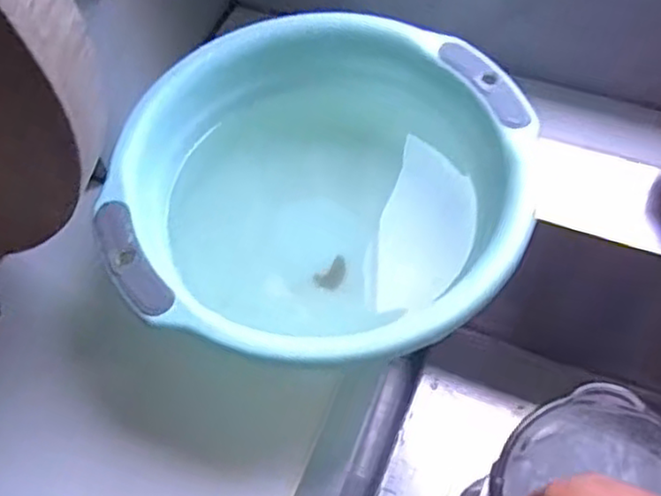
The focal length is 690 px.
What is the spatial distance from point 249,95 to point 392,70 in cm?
10.1

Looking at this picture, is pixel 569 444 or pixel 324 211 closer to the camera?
pixel 569 444

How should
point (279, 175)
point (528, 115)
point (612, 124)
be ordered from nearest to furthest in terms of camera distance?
1. point (528, 115)
2. point (279, 175)
3. point (612, 124)

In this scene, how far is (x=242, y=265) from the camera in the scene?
49.2 centimetres

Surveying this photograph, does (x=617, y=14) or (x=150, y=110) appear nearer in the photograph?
(x=150, y=110)

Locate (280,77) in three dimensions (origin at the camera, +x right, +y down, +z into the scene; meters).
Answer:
(-0.035, -0.119, 0.491)

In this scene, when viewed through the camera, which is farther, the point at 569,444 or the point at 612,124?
the point at 612,124

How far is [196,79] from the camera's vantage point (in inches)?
18.78

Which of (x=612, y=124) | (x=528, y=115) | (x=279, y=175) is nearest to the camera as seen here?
(x=528, y=115)

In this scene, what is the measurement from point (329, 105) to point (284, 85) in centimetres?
3.5

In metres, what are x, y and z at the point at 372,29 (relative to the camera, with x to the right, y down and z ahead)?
(0.028, -0.147, 0.478)

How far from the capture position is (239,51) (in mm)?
478

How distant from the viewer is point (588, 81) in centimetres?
58.6

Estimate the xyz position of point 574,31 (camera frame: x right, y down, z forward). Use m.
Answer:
(0.195, -0.172, 0.566)

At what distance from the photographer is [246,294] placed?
0.486 m

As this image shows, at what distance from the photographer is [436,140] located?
19.69 inches

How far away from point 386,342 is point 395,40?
0.716 feet

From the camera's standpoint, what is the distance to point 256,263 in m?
0.495

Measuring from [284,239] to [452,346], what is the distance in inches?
10.30

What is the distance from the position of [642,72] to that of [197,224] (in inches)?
14.56

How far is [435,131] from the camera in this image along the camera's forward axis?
1.638 feet

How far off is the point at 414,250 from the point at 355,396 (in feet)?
0.420

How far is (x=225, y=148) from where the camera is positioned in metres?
0.498
